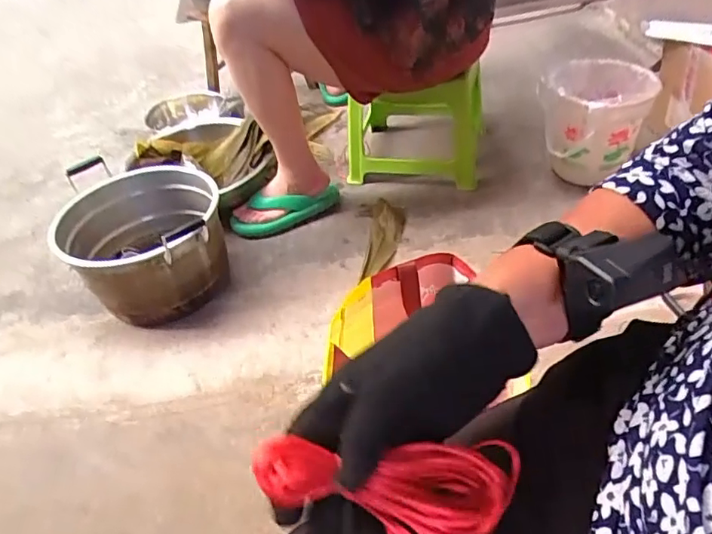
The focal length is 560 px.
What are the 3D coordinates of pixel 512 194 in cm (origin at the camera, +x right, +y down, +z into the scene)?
(36.7, -16.8, 128.7)

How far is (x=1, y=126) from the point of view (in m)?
1.731

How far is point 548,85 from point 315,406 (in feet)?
3.393

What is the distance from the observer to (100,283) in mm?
1037

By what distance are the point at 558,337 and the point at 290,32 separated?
0.976m

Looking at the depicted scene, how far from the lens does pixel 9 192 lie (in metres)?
1.575

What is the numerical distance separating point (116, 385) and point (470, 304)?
0.911 m

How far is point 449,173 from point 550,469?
1.047m

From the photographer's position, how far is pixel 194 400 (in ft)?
3.189

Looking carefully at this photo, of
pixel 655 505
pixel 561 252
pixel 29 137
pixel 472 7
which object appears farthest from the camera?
pixel 29 137

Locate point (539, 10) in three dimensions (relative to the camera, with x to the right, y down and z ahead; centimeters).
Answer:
(54.3, -75.5, 162.0)

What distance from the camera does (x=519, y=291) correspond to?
0.315m

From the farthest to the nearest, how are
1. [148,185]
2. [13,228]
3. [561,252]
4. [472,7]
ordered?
[13,228]
[148,185]
[472,7]
[561,252]

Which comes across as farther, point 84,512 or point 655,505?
point 84,512

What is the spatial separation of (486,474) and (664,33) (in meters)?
1.136

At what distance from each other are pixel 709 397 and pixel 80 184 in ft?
4.099

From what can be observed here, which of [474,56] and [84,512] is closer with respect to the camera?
[84,512]

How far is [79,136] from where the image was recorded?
1.718 m

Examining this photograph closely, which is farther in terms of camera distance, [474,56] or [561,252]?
[474,56]

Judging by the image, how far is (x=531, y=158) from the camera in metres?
1.361

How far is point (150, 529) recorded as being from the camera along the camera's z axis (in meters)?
0.813

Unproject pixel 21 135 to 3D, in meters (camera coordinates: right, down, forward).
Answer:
(-1.004, -0.396, 1.716)

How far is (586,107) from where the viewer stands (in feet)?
3.546
